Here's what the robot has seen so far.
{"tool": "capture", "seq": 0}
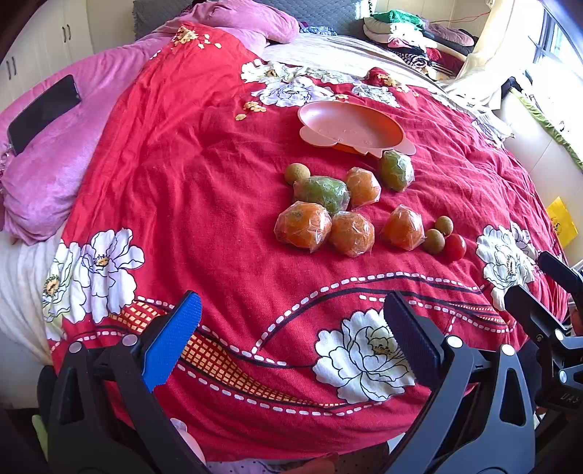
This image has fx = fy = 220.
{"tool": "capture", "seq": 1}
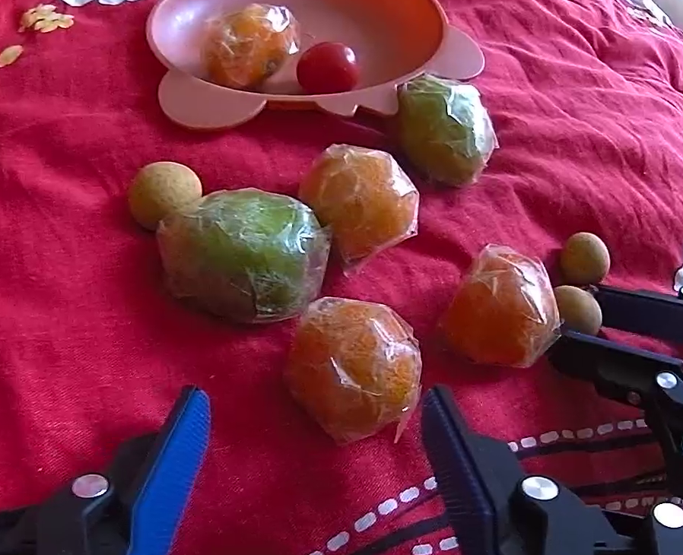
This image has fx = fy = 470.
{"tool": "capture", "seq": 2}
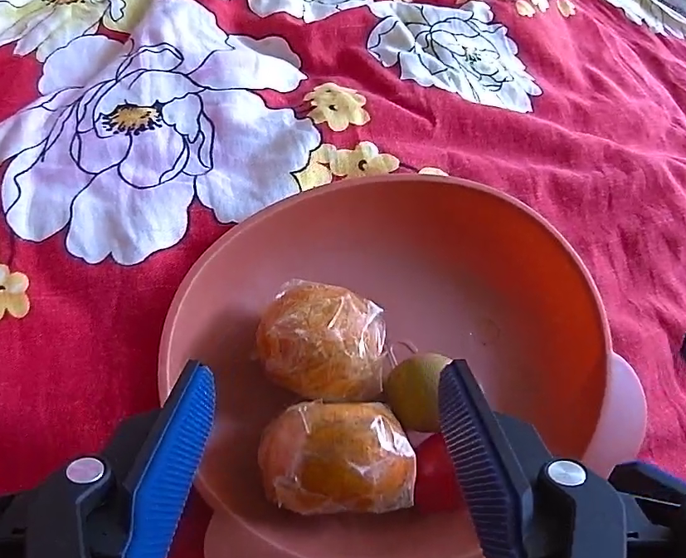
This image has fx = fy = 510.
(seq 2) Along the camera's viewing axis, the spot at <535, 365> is 18 cm out.
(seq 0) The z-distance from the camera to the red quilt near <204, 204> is 21 cm.
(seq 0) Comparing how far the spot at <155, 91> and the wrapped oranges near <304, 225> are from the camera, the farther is the spot at <155, 91>.
